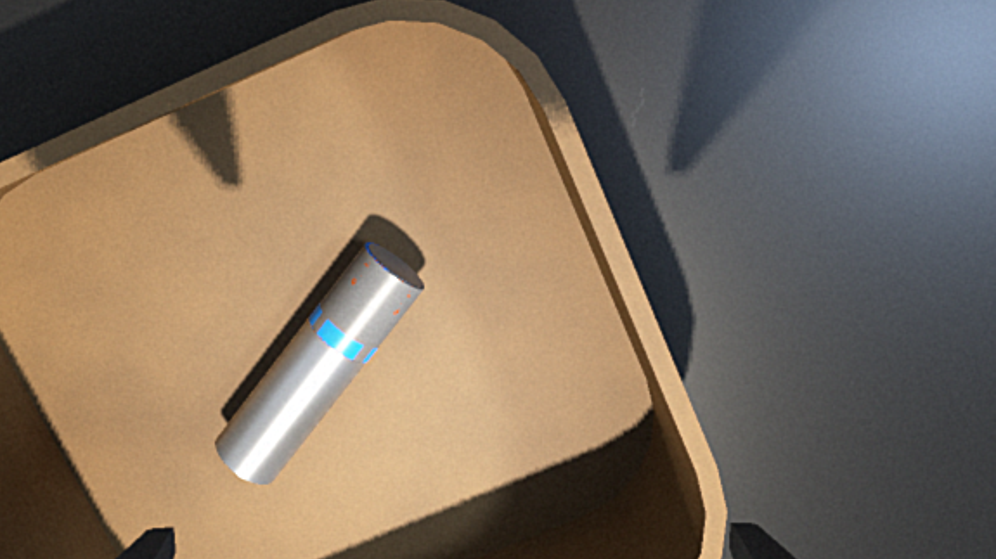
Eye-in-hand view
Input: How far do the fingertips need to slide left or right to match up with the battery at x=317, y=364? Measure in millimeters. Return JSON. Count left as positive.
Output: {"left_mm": 32}
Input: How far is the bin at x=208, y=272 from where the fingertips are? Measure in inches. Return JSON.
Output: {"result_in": 4.6}
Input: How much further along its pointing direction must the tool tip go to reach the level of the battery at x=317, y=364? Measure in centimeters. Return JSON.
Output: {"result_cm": 7.8}
